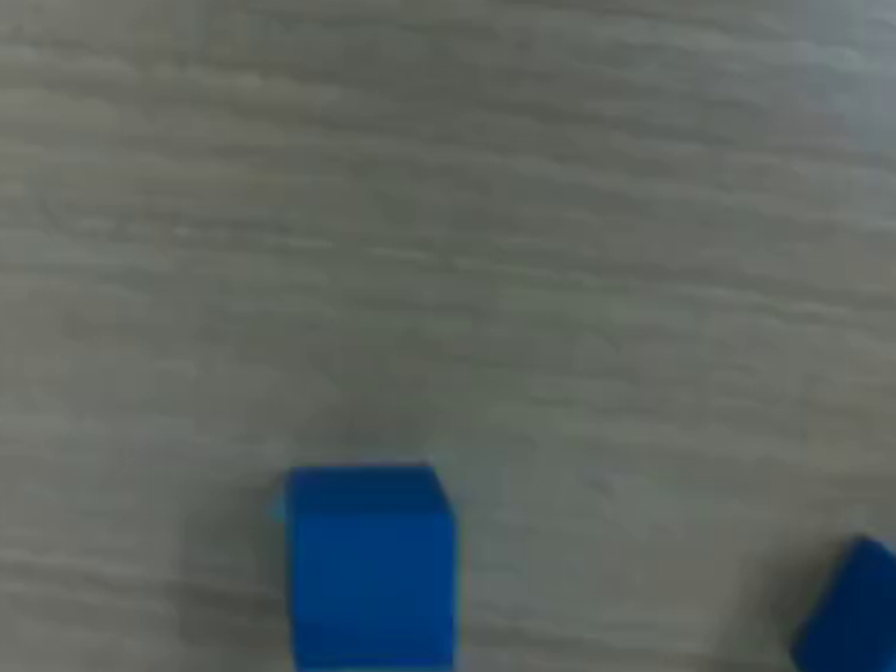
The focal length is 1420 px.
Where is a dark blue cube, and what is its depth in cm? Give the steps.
Position in the image: (369, 526)
Opposite edges: (372, 467), (372, 668)
Size in pixels = 668 - 467 = 201 px
Actual size ≈ 3.3 cm
Distance = focal length × actual size / size in pixels = 1420 × 3.3 / 201 = 23.3 cm
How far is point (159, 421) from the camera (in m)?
0.24
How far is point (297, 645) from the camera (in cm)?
21.9
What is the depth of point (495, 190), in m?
0.24
